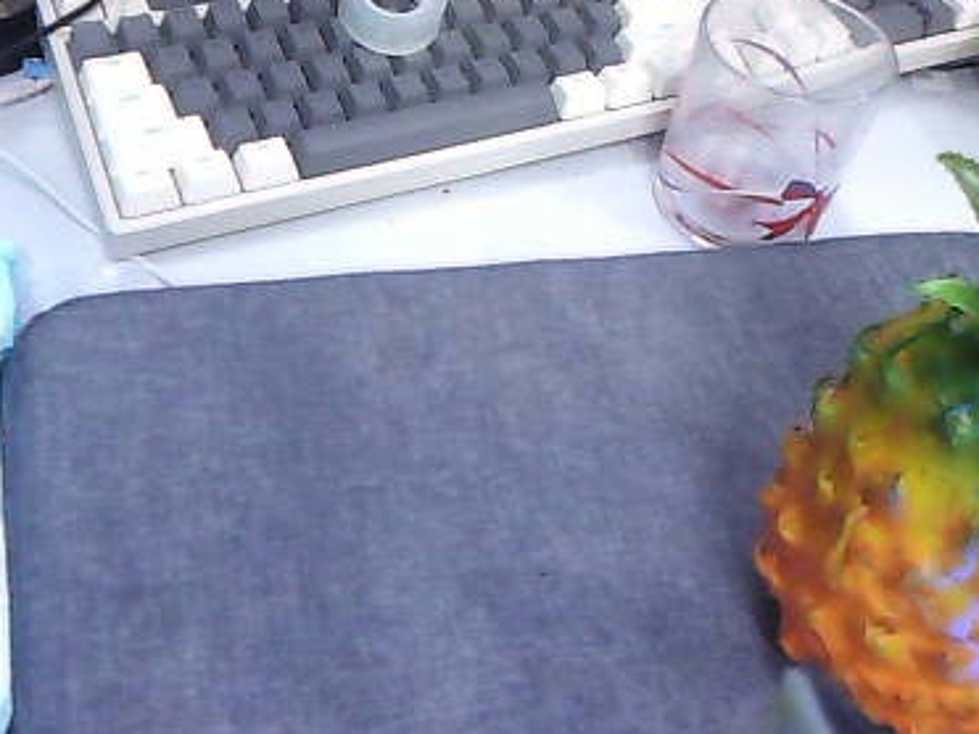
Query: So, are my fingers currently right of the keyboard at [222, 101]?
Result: Yes.
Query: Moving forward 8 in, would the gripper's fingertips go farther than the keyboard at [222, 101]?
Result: No.
